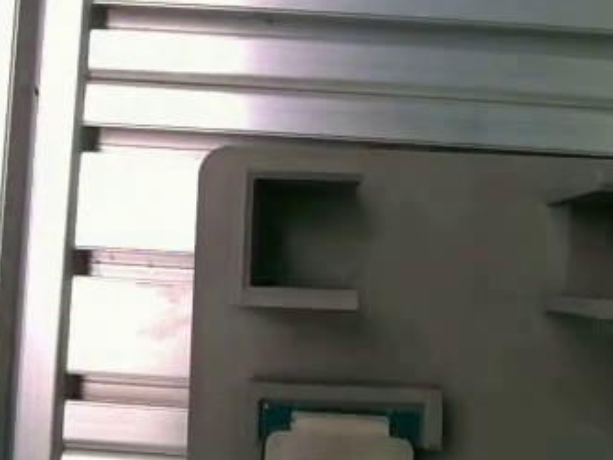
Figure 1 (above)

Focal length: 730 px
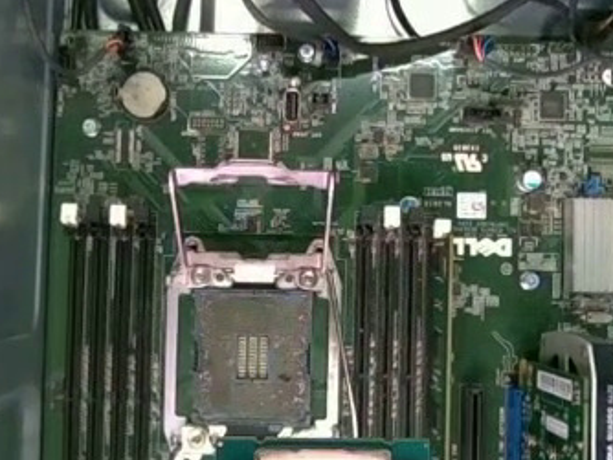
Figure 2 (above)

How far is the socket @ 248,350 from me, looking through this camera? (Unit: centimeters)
Around 31.5 centimetres
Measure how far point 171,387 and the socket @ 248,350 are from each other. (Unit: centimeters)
Around 3.7 centimetres
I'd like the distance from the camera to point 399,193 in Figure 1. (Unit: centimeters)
Around 22.7 centimetres
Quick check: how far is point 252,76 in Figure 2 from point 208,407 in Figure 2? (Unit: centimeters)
Around 14.7 centimetres
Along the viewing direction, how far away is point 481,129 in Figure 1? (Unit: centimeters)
Around 23.5 centimetres
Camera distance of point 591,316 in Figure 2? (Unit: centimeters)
Around 32.2 centimetres
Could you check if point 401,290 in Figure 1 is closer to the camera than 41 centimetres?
Yep
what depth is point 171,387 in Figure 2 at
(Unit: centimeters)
Around 31.3 centimetres
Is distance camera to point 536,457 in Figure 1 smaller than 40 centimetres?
Yep
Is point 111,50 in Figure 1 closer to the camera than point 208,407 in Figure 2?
Yep
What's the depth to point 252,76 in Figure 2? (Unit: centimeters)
Around 32.5 centimetres
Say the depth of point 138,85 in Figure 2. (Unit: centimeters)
Around 31.8 centimetres
